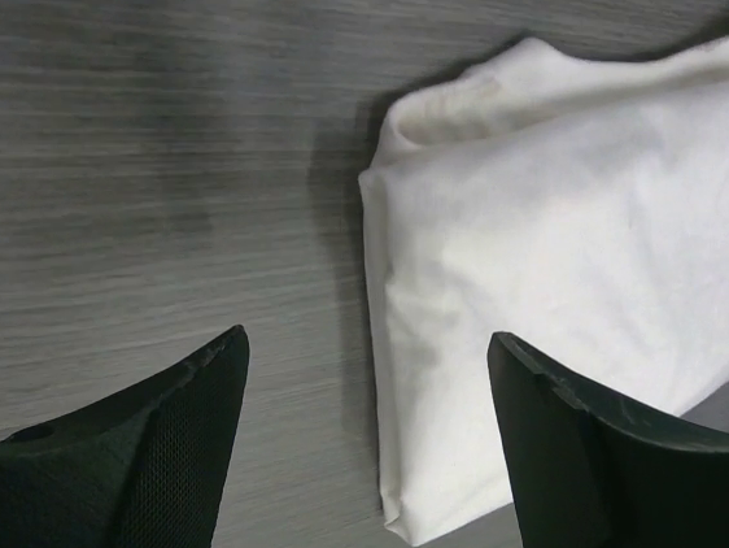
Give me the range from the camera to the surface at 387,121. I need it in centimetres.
17.6 centimetres

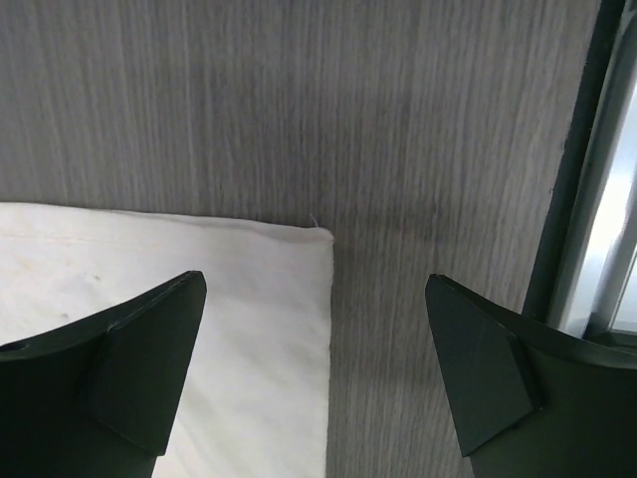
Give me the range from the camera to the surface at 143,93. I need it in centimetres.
17.1 centimetres

